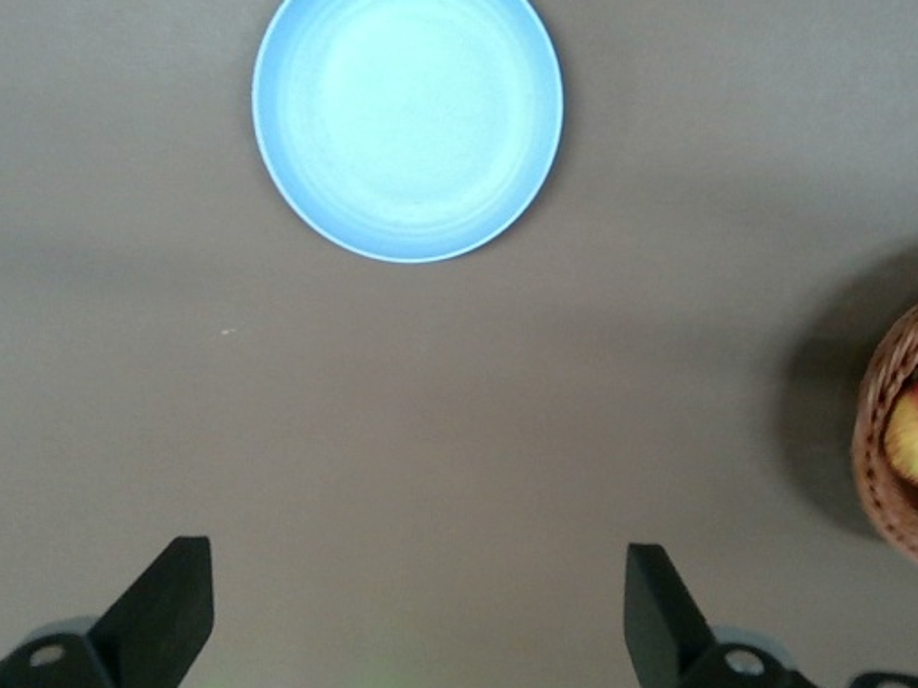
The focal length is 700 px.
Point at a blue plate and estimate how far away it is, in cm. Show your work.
Location: (408, 84)
Opposite edges: (252, 101), (562, 101)
Size in pixels = 562 - 252 = 310 px
Physical size ≈ 20.0 cm
Depth = focal length × physical size / size in pixels = 700 × 20.0 / 310 = 45.2 cm
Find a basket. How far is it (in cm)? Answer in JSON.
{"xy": [898, 513], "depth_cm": 48.6}
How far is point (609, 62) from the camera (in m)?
0.458
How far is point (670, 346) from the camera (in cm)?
51.6
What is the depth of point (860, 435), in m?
0.460
